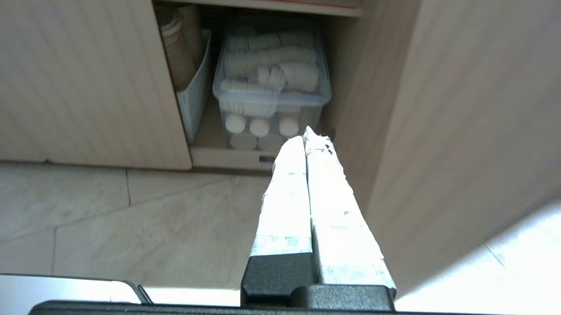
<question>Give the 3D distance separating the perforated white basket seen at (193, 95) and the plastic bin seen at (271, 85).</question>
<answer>About 22.3 centimetres</answer>
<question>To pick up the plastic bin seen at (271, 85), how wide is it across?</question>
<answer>About 30.5 centimetres</answer>
